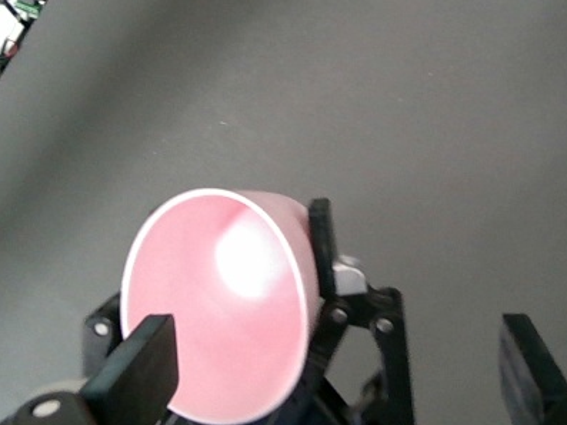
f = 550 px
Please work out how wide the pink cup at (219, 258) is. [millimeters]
Approximately 72 millimeters.
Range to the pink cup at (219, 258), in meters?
That's 0.242 meters.
